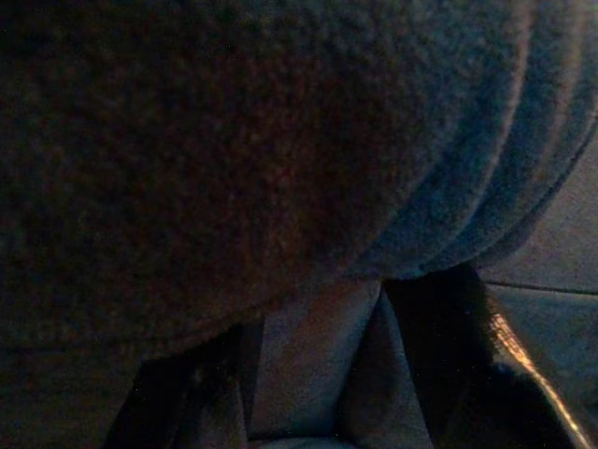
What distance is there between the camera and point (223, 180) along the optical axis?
0.171 ft

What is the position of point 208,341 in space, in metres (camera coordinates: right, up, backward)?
(-0.016, -0.020, -0.064)

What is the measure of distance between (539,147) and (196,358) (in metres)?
0.067

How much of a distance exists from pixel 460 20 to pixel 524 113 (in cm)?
2.0

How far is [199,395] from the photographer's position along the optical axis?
2.32 inches

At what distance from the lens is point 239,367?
0.065 m

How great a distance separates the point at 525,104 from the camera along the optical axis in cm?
6.0

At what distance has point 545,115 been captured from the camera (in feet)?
0.201

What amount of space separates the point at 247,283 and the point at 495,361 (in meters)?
0.040

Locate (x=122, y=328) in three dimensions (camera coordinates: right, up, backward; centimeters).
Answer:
(-2.8, -1.6, -5.7)

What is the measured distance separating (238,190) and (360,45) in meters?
0.025

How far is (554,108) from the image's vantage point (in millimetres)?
61

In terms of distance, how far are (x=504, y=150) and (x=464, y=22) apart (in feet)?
0.071

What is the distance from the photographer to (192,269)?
2.17 inches

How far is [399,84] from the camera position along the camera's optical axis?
0.171 feet

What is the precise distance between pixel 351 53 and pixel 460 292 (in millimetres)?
44

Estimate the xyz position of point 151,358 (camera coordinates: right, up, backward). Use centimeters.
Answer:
(-2.5, -2.3, -6.3)

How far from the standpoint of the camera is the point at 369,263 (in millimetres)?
64
